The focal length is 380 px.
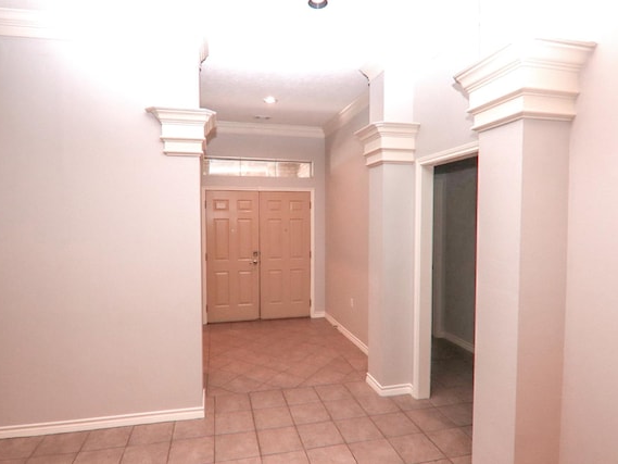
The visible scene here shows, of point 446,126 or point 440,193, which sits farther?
point 440,193

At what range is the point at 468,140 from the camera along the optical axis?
2.54 metres

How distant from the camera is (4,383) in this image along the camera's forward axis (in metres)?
2.57

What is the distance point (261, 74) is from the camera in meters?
3.60

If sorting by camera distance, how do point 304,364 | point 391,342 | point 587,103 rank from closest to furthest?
point 587,103 < point 391,342 < point 304,364

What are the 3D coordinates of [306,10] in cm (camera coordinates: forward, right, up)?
(255, -2, 150)

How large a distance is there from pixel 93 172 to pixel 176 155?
581mm

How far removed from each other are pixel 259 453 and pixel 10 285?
2054 millimetres

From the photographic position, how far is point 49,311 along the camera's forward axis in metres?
2.61

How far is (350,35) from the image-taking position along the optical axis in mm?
2877

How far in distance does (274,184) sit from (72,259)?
10.9 ft

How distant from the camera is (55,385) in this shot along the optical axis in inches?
104

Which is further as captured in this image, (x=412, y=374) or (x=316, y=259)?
(x=316, y=259)

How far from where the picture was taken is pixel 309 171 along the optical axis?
579cm

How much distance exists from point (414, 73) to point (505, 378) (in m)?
2.41

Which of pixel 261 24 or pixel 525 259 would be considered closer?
pixel 525 259

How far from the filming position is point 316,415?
294 cm

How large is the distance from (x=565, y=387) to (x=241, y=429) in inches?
81.2

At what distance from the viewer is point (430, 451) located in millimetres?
2518

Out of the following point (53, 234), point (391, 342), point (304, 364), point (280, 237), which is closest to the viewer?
point (53, 234)

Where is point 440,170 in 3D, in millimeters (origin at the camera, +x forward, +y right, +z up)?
(4455, 1540, 727)

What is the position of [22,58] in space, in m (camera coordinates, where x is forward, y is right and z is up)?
(2.50, -1.95, 1.18)

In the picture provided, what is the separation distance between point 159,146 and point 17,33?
114cm
